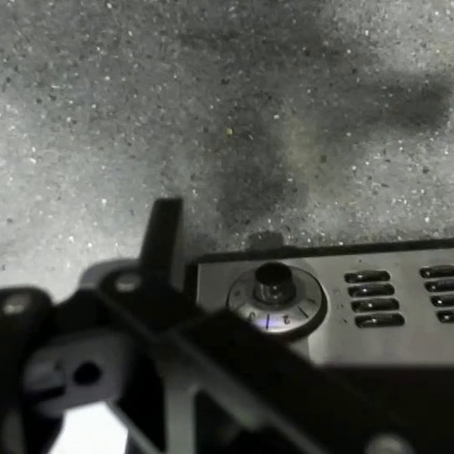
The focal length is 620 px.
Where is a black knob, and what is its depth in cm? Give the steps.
Position in the image: (277, 288)
Endpoints: (275, 262), (275, 305)
Size in the image = 305 − 262 = 43 px
Physical size ≈ 2.2 cm
Distance = focal length × physical size / size in the image = 620 × 2.2 / 43 = 31.7 cm
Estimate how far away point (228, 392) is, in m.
0.083
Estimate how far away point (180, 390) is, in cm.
9.5
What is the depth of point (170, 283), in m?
0.120
